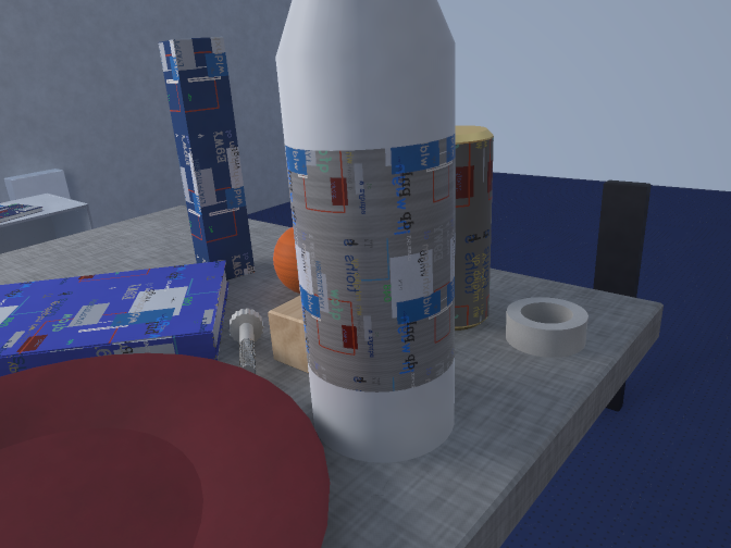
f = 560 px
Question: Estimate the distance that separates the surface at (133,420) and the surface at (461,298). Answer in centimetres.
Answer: Close to 21.8 cm.

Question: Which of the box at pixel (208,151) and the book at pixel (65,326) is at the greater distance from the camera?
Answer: It's the box.

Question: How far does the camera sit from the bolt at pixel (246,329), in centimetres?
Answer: The camera is 37.8 cm from the bolt at pixel (246,329).

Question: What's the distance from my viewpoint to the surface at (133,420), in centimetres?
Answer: Around 30.5 cm.

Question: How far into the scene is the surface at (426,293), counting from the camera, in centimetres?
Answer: Its depth is about 24.9 cm.

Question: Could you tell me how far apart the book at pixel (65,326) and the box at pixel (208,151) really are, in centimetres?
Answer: I'd say 18.1 cm.

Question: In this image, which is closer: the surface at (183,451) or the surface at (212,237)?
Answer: The surface at (183,451) is closer.

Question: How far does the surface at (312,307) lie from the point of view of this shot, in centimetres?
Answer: Around 25.9 cm.

